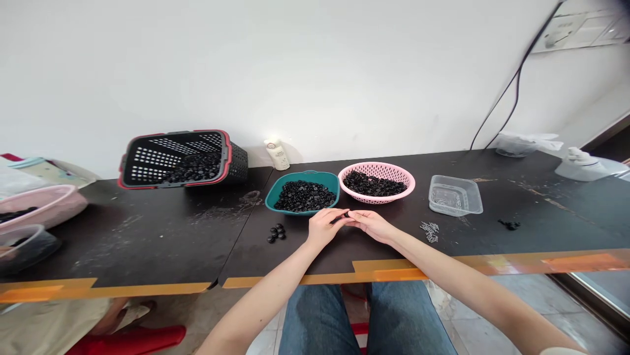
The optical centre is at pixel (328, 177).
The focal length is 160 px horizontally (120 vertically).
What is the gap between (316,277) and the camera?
1.104ft

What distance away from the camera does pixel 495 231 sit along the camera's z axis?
399mm

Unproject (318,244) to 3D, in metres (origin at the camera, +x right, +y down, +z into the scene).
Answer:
(-0.021, 0.196, 0.343)

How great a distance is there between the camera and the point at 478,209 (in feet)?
1.301

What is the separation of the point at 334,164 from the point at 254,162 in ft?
1.312

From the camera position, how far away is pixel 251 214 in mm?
514

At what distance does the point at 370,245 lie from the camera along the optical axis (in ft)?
1.334

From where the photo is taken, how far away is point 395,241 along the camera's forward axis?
0.333 metres

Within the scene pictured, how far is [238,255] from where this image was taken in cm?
39.4

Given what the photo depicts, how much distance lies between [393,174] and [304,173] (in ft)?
1.048

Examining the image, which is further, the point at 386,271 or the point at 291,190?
the point at 291,190

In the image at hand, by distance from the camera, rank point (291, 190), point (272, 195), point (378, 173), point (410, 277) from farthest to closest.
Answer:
point (378, 173), point (291, 190), point (272, 195), point (410, 277)

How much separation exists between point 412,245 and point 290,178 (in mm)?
434

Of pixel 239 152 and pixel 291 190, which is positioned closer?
pixel 291 190

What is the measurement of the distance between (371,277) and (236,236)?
37.5 centimetres

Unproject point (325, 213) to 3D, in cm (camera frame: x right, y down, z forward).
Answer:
(-0.7, 10.8, 35.1)

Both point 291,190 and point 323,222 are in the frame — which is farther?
point 291,190

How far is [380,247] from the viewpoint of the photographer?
1.322ft

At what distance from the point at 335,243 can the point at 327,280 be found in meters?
0.099

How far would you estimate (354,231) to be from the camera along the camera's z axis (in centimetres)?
44.1

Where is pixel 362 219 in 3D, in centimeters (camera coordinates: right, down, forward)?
(7.7, 12.4, 35.2)

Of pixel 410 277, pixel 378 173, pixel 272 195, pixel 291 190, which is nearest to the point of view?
pixel 410 277

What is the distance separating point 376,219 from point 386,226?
0.031m
